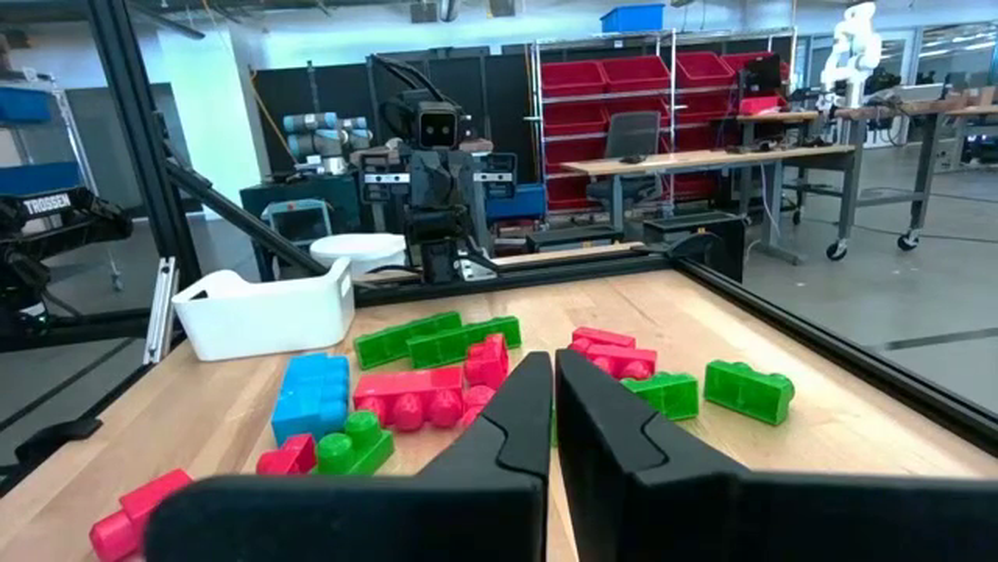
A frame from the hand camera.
Question: is the green block at x=746, y=391 thinner than 7.5 cm across
Reply YES or NO.
Answer: YES

Question: Depth estimate for the green block at x=746, y=391, please. (Unit: centimeters) Tell me briefly.
Answer: Close to 40.6 cm.

Question: Tell me the distance from the viewpoint to the blue block at x=309, y=408. (Unit: centimeters) Tell me briefly.
Answer: Somewhere near 42.1 cm.

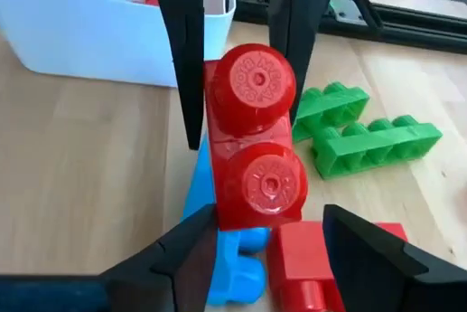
Question: is the small green block at x=396, y=141 thinner than 9.8 cm across
Reply YES or NO.
Answer: YES

Question: Depth estimate for the blue block at x=238, y=280, please. (Unit: centimeters) Tell me briefly.
Answer: Close to 16.4 cm.

Question: Tell me the distance from the viewpoint to the small green block at x=396, y=141. (Unit: centimeters) Tell me briefly.
Answer: Somewhere near 25.7 cm.

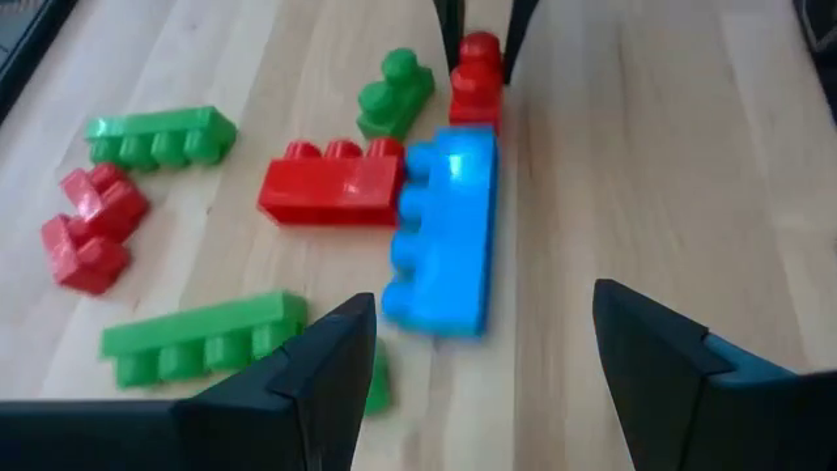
Question: is the small red block at x=335, y=189 thinner than 9 cm across
Reply YES or NO.
Answer: YES

Question: Depth estimate for the green block at x=196, y=342, please. (Unit: centimeters) Tell me briefly.
Answer: Close to 25.9 cm.

Question: Tell me the distance from the viewpoint to the blue block at x=434, y=301. (Unit: centimeters) Tell me briefly.
Answer: Somewhere near 23.0 cm.

